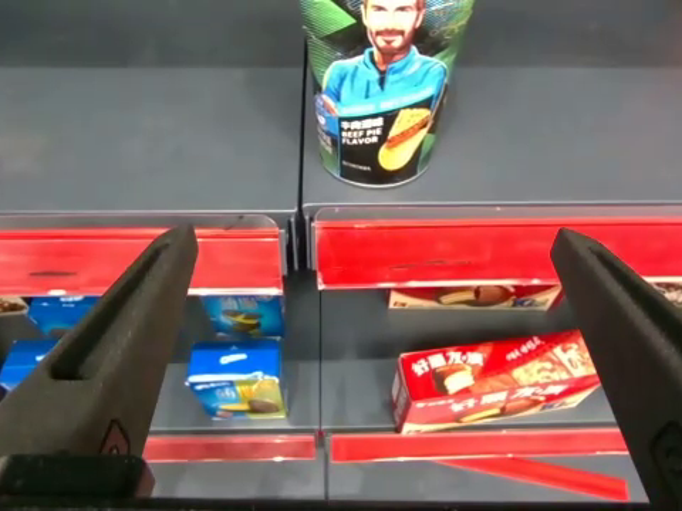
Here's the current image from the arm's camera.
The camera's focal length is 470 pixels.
[INFO] depth reading for the lower-shelf packets at <503, 382>: 0.503 meters
[INFO] camera depth of pixel <429, 198>: 0.253 meters
[INFO] sensor-to-pixel <632, 36> distance: 0.340 meters
[INFO] depth to pixel <385, 233>: 0.248 meters
[INFO] pixel <290, 186> depth (from camera): 0.261 meters
[INFO] measured depth of pixel <482, 297>: 0.628 meters
[INFO] estimated 3D distance, the lower-shelf packets at <503, 382> to pixel <429, 198>: 0.329 meters
